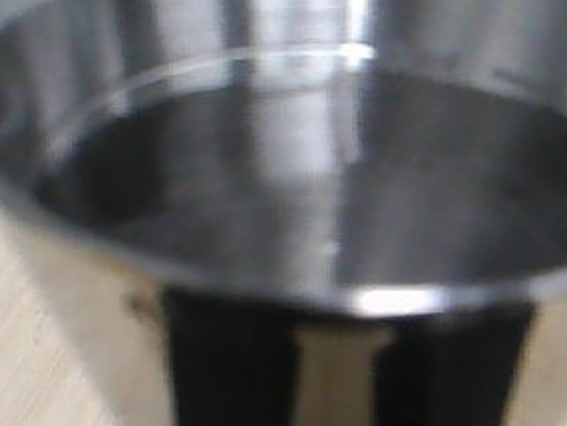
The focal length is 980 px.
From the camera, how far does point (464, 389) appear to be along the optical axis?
0.056 meters

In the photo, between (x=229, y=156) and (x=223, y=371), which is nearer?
(x=223, y=371)

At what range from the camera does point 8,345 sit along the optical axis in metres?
0.227

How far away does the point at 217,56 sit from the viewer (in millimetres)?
96

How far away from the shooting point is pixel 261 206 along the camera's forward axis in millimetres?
97

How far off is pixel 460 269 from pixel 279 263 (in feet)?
0.058

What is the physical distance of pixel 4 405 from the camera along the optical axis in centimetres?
21.1

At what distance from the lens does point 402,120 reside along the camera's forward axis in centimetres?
9.8

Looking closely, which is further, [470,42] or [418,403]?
[470,42]

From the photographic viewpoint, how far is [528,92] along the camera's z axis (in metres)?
0.093

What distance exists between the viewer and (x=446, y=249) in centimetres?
9.5

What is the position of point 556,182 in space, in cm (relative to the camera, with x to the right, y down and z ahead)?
(2.5, -0.3, 9.0)

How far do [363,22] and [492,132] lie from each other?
17 millimetres

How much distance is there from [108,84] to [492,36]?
37 mm

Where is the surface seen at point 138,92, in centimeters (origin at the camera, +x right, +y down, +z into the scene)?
(-1.4, -1.1, 9.3)

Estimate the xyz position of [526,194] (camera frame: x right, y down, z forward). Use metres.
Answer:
(0.023, -0.002, 0.092)

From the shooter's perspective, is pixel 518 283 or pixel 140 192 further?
pixel 140 192

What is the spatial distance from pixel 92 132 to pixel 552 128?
42 millimetres

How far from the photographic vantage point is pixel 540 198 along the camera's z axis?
9.1 centimetres
